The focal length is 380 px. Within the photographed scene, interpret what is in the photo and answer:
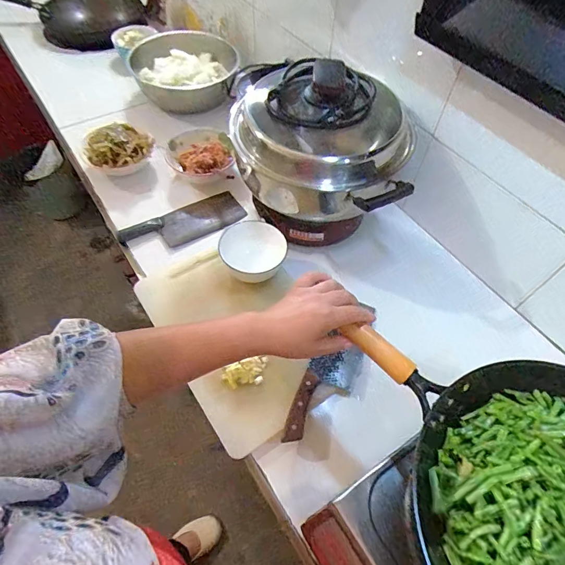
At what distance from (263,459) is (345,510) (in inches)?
6.49

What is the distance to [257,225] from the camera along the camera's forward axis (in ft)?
2.61

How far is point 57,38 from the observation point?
1.17 m

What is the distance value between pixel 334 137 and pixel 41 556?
28.57 inches

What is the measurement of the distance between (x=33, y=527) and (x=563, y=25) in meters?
0.86

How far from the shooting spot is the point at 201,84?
0.99 metres

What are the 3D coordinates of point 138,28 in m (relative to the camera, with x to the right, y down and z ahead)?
(-0.406, -0.718, 1.086)

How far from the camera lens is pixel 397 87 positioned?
0.94m

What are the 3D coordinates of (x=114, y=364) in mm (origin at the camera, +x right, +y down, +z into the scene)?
(-170, 82, 388)

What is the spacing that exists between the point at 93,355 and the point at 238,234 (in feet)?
1.54

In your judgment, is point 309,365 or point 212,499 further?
point 212,499

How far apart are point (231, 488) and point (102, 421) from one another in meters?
1.00

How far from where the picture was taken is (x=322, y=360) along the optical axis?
68.7 cm

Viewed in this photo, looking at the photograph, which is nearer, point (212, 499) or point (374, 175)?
point (374, 175)

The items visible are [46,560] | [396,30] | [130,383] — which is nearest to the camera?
[46,560]

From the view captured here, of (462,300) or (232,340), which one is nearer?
(232,340)

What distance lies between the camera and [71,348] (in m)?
0.38

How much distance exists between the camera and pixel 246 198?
0.89m

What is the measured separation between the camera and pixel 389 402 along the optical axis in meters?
0.68

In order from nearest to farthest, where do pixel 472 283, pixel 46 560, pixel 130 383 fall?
pixel 46 560, pixel 130 383, pixel 472 283

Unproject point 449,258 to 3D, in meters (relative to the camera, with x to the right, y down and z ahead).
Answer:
(0.343, -0.050, 0.792)

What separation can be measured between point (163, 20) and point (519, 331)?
1279 millimetres

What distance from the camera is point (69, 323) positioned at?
434 mm
